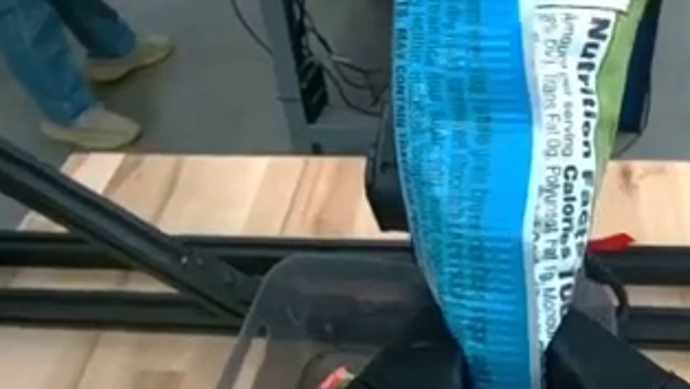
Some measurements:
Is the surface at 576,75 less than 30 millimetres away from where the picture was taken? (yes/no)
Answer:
No
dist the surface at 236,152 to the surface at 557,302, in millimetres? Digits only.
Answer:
1892
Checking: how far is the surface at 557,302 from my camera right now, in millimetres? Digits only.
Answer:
84
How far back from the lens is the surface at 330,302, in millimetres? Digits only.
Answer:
437
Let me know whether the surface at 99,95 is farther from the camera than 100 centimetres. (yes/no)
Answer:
Yes
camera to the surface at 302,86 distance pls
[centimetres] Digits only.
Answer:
160.7
